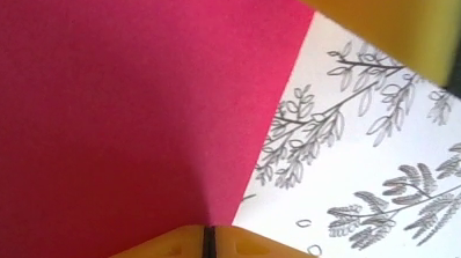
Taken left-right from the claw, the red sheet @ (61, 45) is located 0.024 m left.
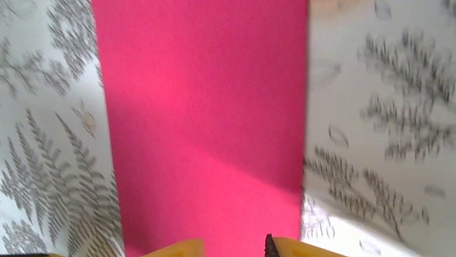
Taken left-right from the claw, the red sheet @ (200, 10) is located 0.012 m left.
